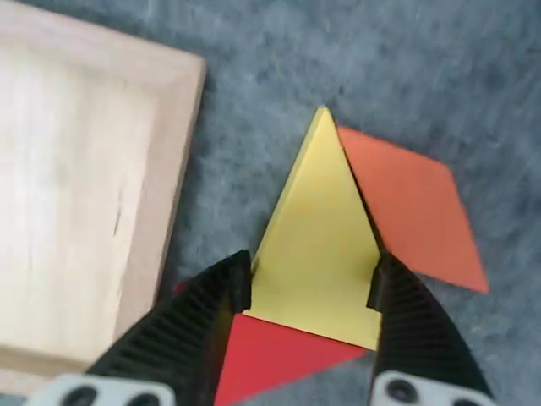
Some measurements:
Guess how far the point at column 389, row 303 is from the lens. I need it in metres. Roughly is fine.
0.10m

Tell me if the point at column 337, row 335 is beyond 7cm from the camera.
Yes

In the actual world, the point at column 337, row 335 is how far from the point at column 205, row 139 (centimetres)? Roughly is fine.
8cm

